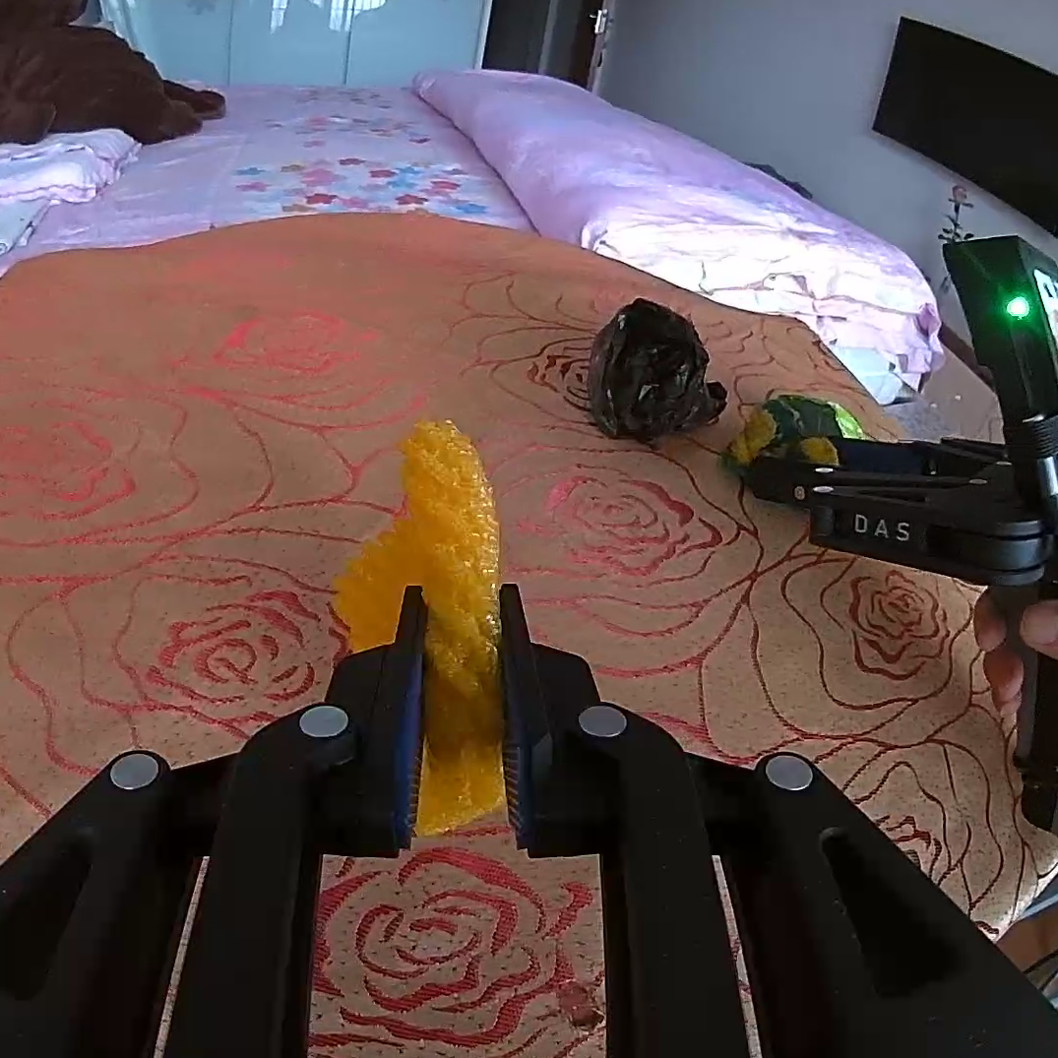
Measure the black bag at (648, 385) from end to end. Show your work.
Physical size ≈ 6.0 cm
Edges: (615, 313), (672, 435)
Size in the image = √((672 − 615)² + (435 − 313)²) = 135 px
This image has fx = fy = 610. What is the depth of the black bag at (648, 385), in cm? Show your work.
Depth = focal length × physical size ÷ size in the image = 610 × 6.0 ÷ 135 = 27.1 cm
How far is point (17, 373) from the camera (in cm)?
23.3
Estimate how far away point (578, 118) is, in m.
1.147
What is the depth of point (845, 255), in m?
0.785
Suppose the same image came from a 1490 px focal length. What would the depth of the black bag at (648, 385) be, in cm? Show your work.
Depth = focal length × physical size ÷ size in the image = 1490 × 6.0 ÷ 135 = 66.2 cm
